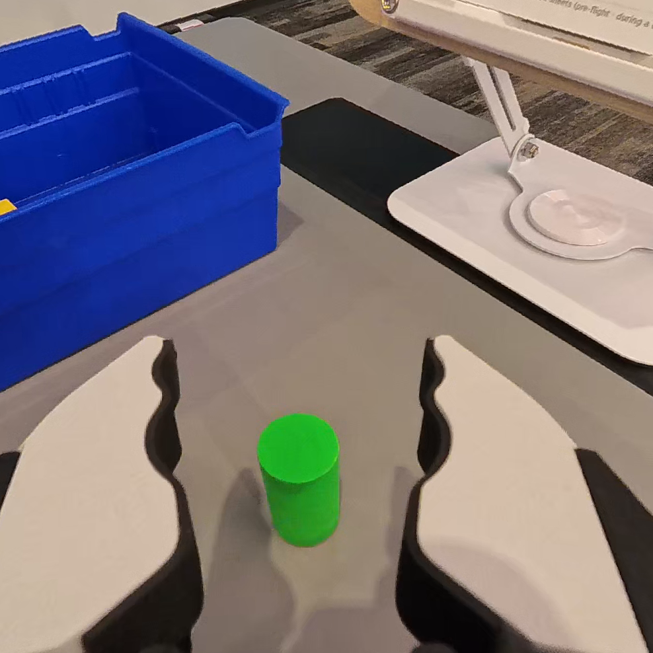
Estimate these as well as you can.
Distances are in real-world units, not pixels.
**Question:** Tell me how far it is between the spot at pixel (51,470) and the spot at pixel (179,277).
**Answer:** ~26.0 centimeters

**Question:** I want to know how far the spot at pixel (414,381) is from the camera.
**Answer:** I'd estimate 29.6 centimeters.

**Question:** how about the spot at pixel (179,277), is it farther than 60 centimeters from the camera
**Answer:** no

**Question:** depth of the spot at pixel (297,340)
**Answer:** I'd estimate 31.9 centimeters.

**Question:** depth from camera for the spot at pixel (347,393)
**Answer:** Roughly 29.0 centimeters from the viewpoint.

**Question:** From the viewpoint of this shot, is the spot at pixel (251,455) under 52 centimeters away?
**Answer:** yes

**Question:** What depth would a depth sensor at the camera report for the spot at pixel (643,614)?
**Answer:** Roughly 6.4 centimeters.

